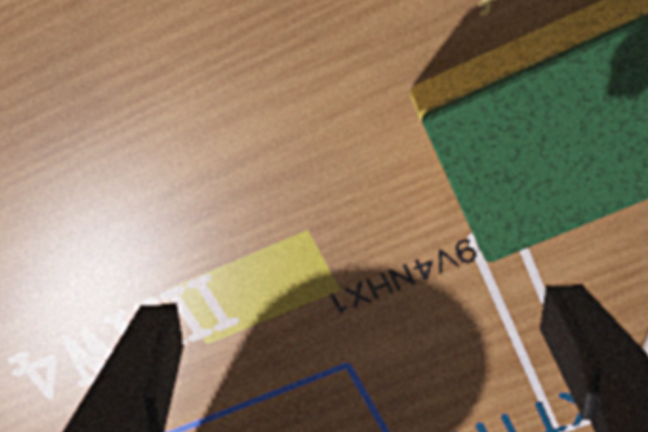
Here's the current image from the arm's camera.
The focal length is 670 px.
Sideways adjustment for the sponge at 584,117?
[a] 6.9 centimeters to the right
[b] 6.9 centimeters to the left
a
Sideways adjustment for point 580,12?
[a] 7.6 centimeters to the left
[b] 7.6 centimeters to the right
b
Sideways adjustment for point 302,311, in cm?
1.5 centimeters to the left
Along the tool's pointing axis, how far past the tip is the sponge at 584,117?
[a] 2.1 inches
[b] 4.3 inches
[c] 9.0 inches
a
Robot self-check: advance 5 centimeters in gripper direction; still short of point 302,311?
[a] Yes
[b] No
a
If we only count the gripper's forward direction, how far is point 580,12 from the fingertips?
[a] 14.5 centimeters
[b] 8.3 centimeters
b
